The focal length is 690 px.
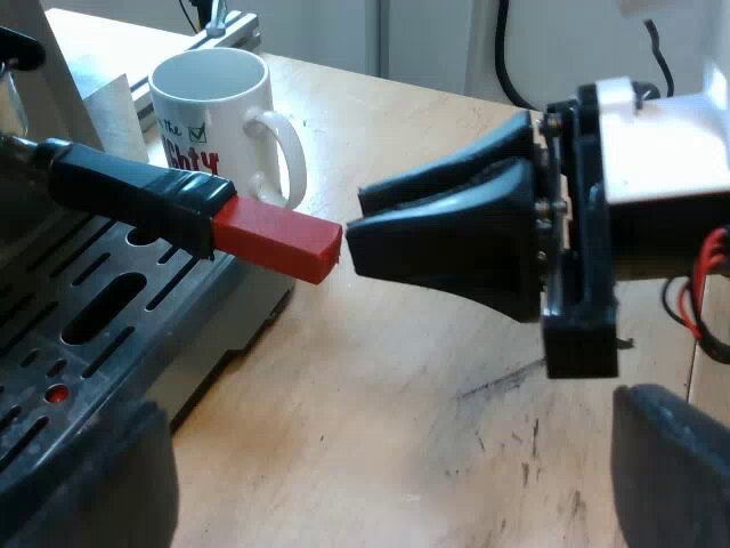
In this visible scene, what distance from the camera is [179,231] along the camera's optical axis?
0.264m

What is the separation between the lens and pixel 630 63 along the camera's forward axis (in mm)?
1295

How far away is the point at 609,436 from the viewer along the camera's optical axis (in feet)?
1.230

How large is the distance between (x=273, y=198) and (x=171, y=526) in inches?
15.82

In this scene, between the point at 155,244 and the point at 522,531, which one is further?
the point at 155,244

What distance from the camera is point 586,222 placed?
21.0 centimetres

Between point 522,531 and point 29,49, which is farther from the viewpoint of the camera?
point 522,531

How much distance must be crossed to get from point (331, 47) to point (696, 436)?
4.590 ft

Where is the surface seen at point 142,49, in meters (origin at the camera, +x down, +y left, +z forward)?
(-0.247, 0.237, 0.712)

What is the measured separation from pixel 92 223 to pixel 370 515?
0.767 feet

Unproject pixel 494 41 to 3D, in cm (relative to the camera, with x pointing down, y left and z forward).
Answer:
(-48.8, -23.5, 136.2)

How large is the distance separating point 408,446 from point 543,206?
18.8cm

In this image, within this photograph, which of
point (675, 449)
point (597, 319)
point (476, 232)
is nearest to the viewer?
point (675, 449)

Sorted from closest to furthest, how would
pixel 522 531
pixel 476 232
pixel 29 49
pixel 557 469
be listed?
pixel 476 232
pixel 29 49
pixel 522 531
pixel 557 469

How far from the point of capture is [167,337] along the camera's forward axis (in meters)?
0.347

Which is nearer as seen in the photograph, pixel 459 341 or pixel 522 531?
pixel 522 531

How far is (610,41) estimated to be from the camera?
4.204 feet

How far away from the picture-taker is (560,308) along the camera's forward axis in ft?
0.635

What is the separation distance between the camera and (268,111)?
1.538 ft

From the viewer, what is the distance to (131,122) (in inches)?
21.01

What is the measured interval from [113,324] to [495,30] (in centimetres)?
118.1

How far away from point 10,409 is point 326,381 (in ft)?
0.527

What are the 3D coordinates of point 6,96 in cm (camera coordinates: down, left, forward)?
(-8.1, 15.2, 28.8)
